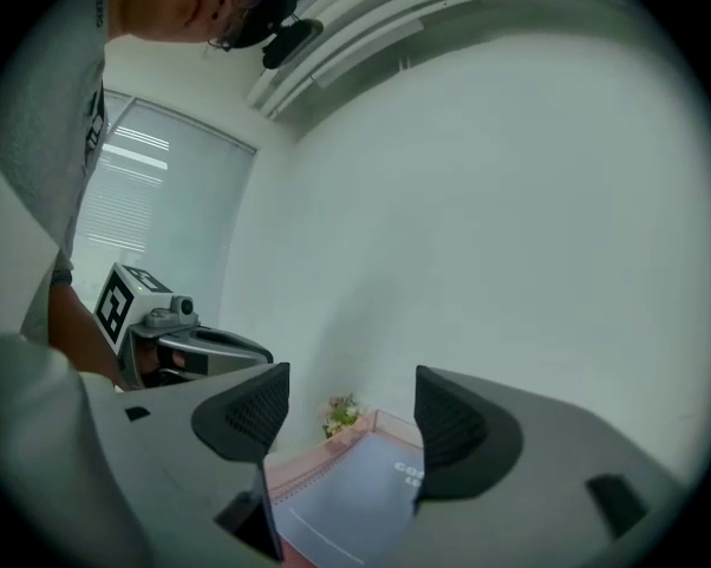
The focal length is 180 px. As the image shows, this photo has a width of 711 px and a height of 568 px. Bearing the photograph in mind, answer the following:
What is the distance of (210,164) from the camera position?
0.84 metres

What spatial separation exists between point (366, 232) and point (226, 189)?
104.4cm

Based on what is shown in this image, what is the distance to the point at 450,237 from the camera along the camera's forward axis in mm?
467

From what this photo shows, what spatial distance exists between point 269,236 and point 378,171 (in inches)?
31.42

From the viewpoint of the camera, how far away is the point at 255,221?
109.7 centimetres

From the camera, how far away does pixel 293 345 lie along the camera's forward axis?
2.358 feet

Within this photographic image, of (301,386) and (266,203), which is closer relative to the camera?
(301,386)

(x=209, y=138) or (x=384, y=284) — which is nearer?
(x=384, y=284)

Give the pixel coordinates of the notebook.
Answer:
(350, 503)

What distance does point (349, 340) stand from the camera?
0.59 metres

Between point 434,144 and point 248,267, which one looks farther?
point 248,267

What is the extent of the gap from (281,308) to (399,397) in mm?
640

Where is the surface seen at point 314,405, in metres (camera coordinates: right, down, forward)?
(-0.151, 0.463, 0.595)

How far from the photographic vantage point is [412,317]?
1.628 feet

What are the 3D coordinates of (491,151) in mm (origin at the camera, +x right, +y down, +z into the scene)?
(427, -407, 401)

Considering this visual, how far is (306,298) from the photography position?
0.75 metres

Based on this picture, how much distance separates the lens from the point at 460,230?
17.81 inches

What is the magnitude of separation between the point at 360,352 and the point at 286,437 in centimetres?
58.3
